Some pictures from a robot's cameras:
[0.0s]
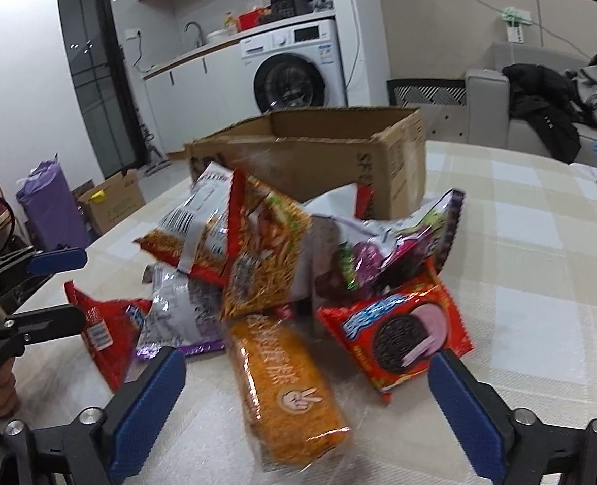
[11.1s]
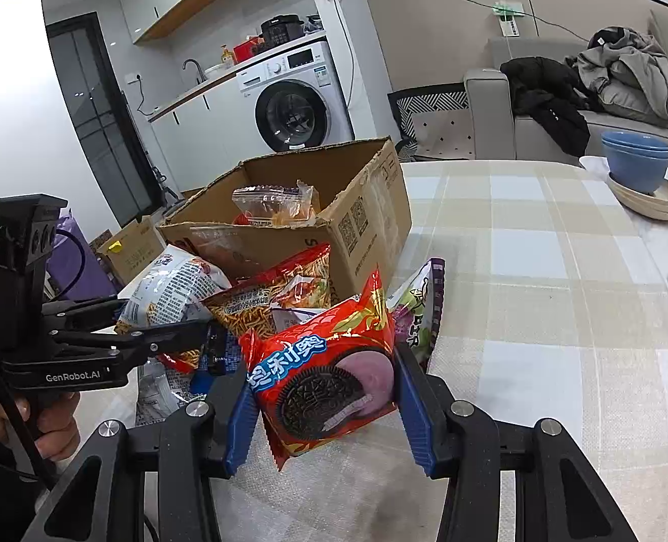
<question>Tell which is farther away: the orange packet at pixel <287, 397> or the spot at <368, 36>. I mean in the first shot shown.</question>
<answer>spot at <368, 36></answer>
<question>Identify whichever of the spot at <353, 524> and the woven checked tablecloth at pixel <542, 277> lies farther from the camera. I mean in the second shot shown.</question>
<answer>woven checked tablecloth at pixel <542, 277></answer>
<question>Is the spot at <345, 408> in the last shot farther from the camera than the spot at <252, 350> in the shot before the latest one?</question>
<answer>no</answer>
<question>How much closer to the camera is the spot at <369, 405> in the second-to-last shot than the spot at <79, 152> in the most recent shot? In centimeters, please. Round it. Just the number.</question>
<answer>109</answer>
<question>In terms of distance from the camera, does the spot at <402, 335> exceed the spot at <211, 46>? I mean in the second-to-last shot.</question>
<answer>no</answer>
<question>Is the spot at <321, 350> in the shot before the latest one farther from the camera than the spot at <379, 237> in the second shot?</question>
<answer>no</answer>
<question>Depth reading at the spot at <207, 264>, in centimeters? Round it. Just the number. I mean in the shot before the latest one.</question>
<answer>19</answer>
